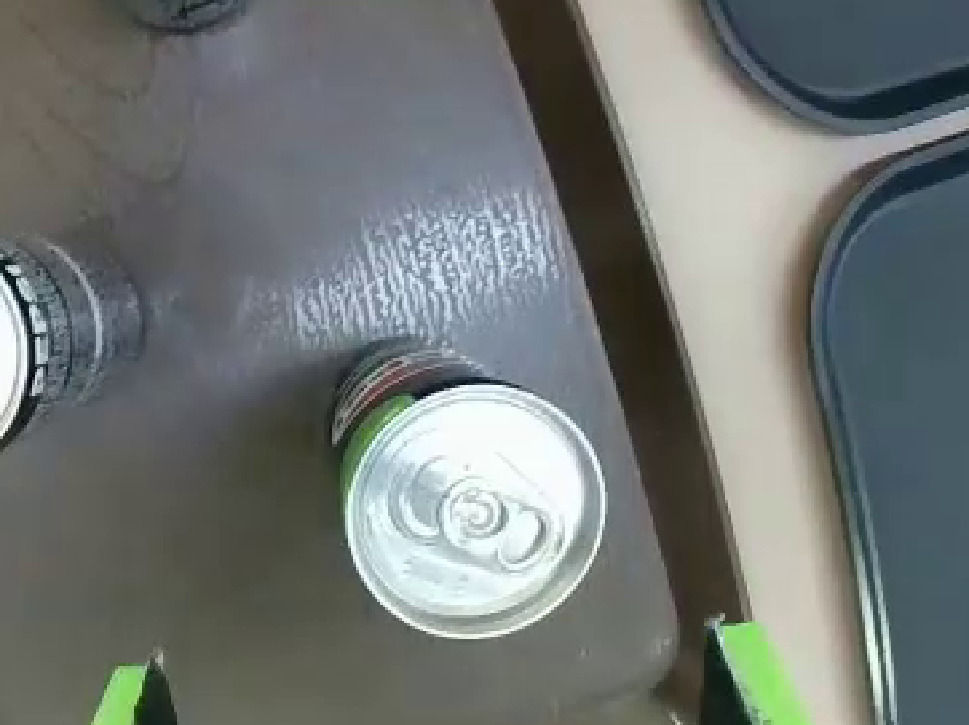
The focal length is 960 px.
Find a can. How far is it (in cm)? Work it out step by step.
Position in the image: (469, 504)
Edges: (396, 612), (509, 385)
Size in the image = sqrt((509 - 396)**2 + (612 - 385)**2) = 254 px
Real size ~ 5.0 cm
Depth = focal length * real size / size in the image = 960 * 5.0 / 254 = 18.9 cm
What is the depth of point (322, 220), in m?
0.292
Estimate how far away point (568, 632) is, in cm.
32.1
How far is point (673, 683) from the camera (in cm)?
32.4
